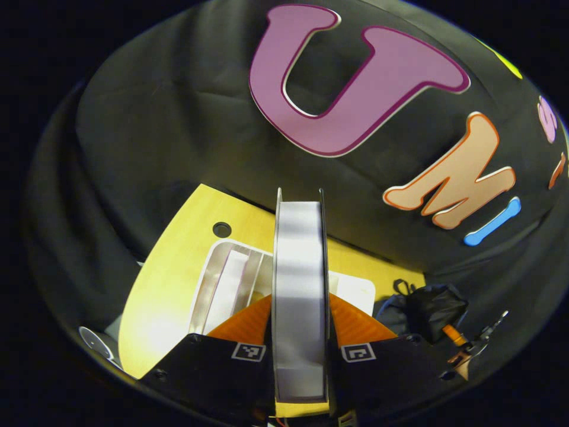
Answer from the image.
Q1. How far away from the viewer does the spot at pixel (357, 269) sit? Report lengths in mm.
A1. 614 mm or so.

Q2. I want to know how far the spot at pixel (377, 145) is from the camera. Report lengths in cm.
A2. 30.0 cm from the camera.

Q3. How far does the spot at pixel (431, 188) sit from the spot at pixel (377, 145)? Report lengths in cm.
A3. It's about 15.5 cm.

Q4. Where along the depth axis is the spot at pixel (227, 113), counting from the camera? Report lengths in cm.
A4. It's about 32.9 cm away.

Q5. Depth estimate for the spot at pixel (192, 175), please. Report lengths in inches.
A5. Depth: 19.7 in.

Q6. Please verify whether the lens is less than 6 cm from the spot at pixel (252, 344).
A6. No.

